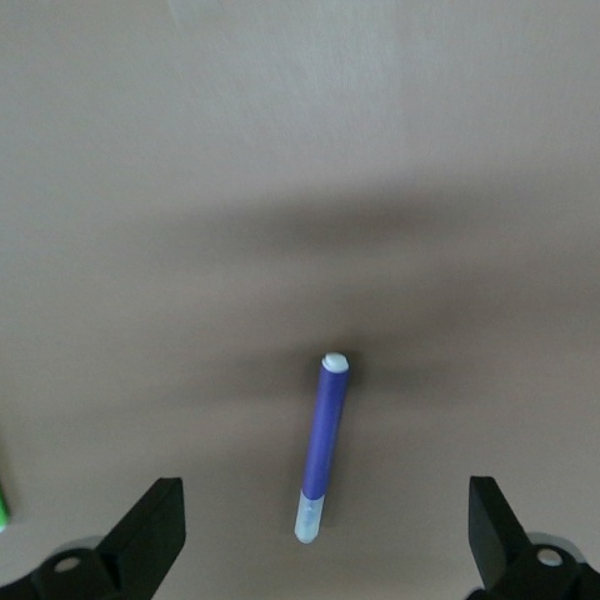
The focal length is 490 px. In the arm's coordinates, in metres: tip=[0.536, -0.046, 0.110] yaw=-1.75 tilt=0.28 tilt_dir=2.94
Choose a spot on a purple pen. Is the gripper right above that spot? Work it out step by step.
Purple pen: at (333, 381)
Where the gripper would land: (339, 344)
Error right in the picture ~ -0.004 m
Error up in the picture ~ -0.020 m
Picture right, in the arm's axes = (cos(yaw), sin(yaw)) = (cos(-1.75), sin(-1.75)) = (-0.178, -0.984)
Picture up, in the arm's axes = (-sin(yaw), cos(yaw)) = (0.984, -0.178)
Move = error right * picture right + error up * picture up = -0.004 * (-0.178, -0.984) + (-0.020) * (0.984, -0.178) = (-0.019, 0.007) m
New position = tip + move = (0.536, -0.046) + (-0.019, 0.007) = (0.517, -0.039) m
Length of the move = sqrt((-0.019)**2 + 0.007**2) = 0.02025 m
Lined up (within 0.02 m)? 0.02025 >= 0.02, so no
